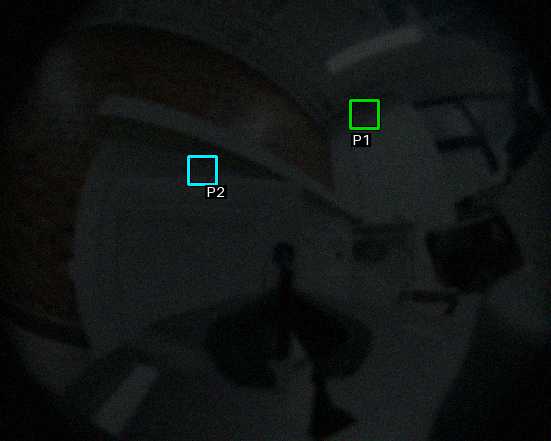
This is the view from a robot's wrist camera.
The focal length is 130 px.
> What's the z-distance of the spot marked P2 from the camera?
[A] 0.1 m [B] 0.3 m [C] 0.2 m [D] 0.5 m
C
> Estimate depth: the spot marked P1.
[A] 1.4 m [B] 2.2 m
A
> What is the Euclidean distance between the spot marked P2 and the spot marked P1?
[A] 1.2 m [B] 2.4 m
B
